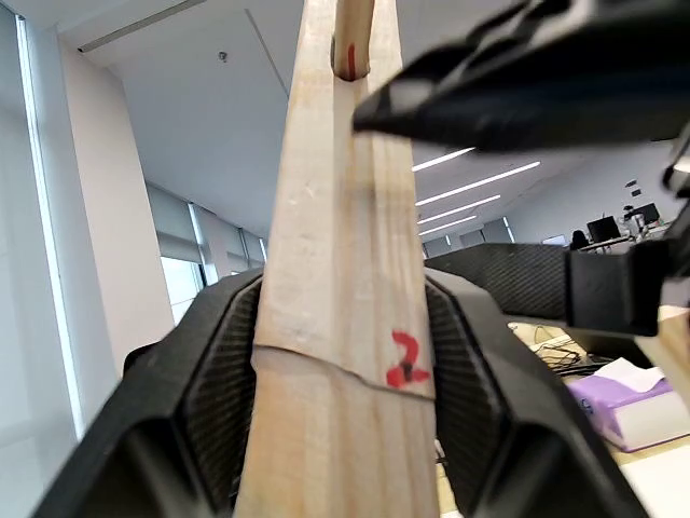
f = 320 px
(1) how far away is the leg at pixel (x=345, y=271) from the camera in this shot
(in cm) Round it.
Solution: About 7 centimetres.
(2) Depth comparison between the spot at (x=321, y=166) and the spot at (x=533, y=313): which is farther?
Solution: The spot at (x=533, y=313).
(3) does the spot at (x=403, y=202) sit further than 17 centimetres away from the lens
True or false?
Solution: False.
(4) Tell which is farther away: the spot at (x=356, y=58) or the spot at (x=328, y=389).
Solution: The spot at (x=356, y=58).
